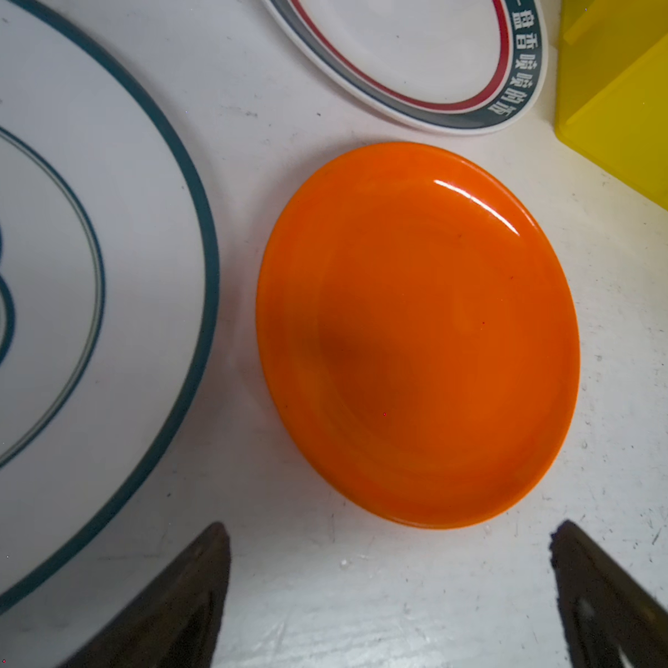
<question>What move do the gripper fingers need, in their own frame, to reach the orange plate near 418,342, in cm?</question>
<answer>1.5 right / 0.8 up / 8.2 forward</answer>
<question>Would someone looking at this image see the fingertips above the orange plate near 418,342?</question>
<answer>no</answer>
